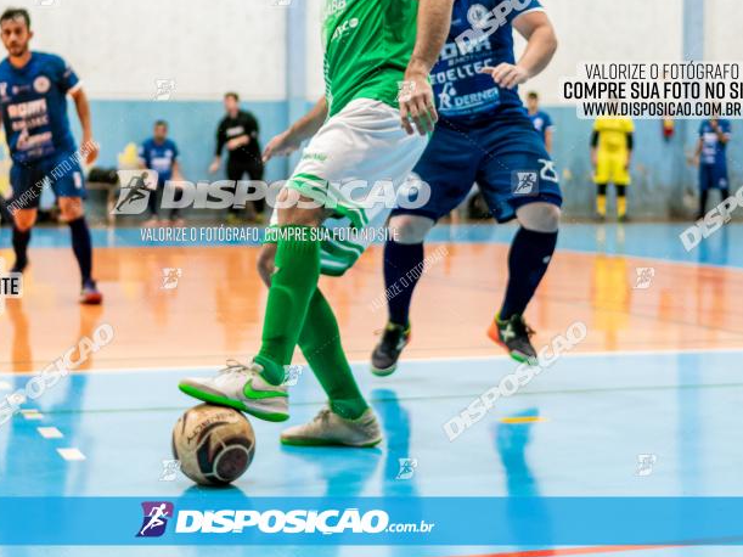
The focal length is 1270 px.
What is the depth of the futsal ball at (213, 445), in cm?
408.2
